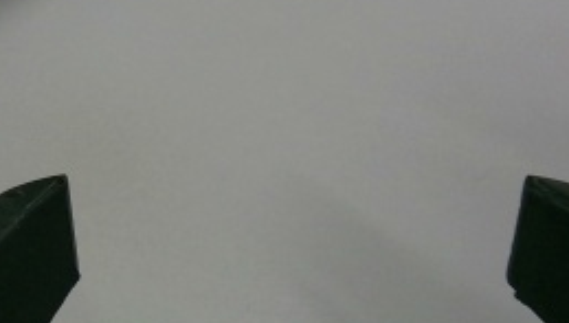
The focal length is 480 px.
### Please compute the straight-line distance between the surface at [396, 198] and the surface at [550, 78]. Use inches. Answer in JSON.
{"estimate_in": 3.9}

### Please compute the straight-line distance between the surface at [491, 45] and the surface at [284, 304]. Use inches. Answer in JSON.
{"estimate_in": 6.8}

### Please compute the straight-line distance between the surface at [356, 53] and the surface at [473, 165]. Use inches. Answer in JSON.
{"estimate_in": 3.7}

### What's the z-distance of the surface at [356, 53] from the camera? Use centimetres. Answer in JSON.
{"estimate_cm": 26.9}

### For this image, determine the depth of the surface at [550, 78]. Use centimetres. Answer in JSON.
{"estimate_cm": 23.6}

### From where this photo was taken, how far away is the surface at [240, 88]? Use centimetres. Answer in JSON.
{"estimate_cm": 26.8}

